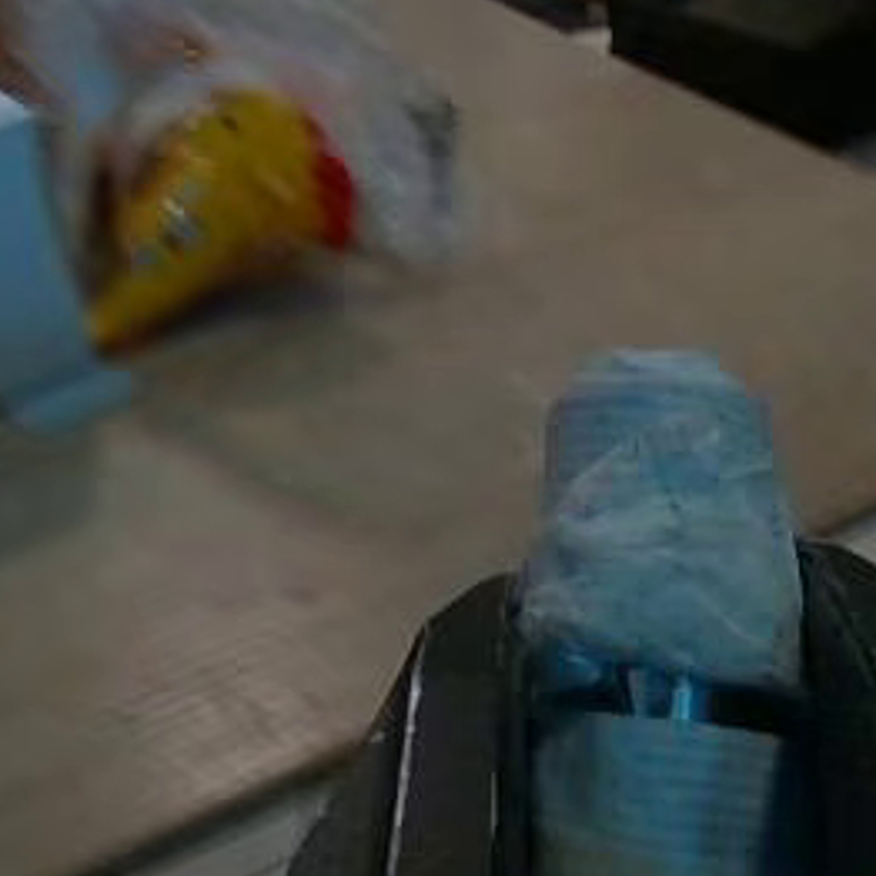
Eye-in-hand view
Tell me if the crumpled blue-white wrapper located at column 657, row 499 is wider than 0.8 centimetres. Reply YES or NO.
YES.
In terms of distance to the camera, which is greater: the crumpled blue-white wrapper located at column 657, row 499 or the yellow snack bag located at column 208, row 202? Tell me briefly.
The yellow snack bag is the farther one.
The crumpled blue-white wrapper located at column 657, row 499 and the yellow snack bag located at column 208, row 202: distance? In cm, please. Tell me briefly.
Around 28.9 centimetres, point to point.
